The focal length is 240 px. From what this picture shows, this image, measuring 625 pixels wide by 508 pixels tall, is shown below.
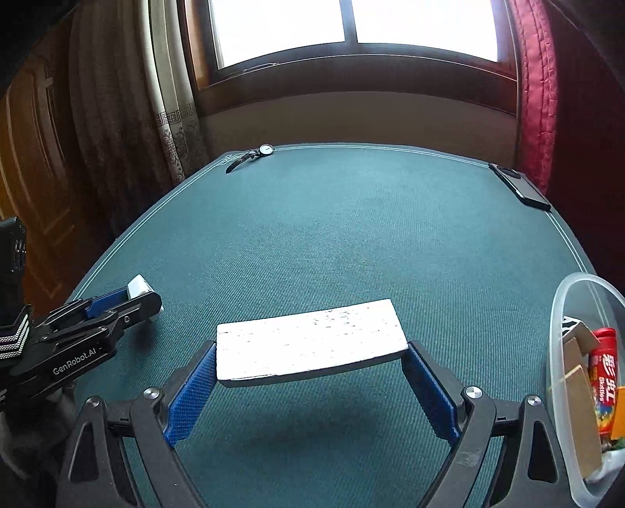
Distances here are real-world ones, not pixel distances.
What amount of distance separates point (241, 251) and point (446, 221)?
229 mm

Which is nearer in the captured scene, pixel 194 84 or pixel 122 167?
pixel 194 84

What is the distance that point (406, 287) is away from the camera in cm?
18.5

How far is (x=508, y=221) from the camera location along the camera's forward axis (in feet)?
0.77

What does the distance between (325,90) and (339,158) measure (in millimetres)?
328

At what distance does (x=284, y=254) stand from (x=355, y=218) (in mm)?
89

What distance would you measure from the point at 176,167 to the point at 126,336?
0.74 metres

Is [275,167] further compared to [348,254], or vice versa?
[275,167]

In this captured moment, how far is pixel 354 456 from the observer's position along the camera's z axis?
10.6 centimetres

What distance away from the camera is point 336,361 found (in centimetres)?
9.9

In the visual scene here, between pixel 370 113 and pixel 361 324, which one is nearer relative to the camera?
pixel 361 324

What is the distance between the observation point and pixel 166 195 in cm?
42.9

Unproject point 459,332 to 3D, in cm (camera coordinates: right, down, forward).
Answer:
(10.6, 4.2, 15.0)

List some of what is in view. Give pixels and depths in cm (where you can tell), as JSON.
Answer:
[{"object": "clear plastic container", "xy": [563, 313]}, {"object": "long flat white block", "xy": [309, 344], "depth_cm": 10.4}]

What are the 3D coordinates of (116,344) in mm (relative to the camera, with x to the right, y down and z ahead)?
(-195, 69, 173)

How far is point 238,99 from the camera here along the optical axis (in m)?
0.61

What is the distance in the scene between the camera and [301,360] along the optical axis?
0.10 m

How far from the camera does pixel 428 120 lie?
49.4 cm
